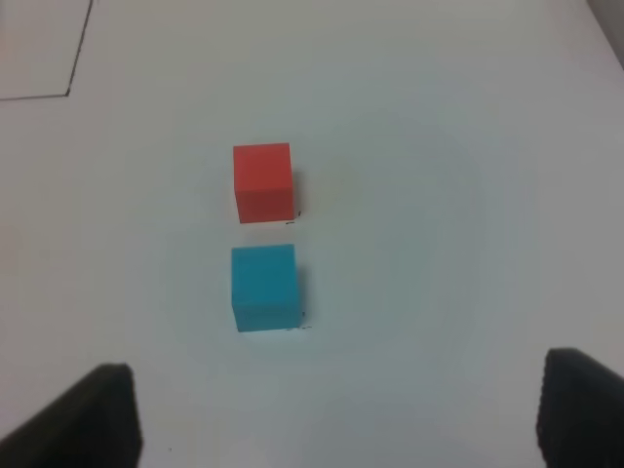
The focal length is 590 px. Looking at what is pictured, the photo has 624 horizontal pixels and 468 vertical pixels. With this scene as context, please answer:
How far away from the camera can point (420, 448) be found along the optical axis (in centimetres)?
34.1

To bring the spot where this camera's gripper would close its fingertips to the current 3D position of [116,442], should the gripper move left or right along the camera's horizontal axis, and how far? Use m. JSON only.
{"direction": "left", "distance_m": 0.043}

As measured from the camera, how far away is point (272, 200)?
41.1 cm

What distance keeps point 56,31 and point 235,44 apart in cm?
16.9

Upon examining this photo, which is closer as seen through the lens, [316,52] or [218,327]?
[218,327]

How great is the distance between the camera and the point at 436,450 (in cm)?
34.1

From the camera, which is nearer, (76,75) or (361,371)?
(361,371)

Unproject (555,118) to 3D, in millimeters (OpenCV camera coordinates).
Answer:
(203, -98, 490)

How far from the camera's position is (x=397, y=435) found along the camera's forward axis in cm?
34.6

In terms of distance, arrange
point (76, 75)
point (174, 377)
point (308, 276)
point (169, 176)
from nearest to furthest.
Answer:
point (174, 377)
point (308, 276)
point (169, 176)
point (76, 75)

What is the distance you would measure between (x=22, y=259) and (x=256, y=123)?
0.674 ft

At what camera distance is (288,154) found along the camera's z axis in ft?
1.362

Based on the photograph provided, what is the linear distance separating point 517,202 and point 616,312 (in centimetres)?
10.3

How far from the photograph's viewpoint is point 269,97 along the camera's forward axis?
0.506 m

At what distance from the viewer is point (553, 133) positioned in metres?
0.480

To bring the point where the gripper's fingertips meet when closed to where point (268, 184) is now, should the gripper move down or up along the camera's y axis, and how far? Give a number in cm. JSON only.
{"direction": "up", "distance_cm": 6.7}

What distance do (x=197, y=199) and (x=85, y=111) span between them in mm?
138

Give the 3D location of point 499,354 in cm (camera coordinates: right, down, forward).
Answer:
(12.0, 7.4, 37.3)

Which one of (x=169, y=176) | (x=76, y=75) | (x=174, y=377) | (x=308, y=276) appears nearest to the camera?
(x=174, y=377)

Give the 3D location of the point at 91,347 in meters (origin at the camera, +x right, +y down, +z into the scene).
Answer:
(-0.140, 0.070, 0.379)

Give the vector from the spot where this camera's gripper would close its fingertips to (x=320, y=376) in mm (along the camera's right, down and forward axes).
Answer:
(2, 56, 247)

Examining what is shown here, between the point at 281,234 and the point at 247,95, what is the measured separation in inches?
5.87

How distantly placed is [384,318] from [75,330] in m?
0.202

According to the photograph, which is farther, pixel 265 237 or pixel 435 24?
pixel 435 24

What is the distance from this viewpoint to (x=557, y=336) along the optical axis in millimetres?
379

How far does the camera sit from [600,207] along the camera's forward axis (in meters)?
0.437

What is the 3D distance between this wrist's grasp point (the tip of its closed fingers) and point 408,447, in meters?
0.246
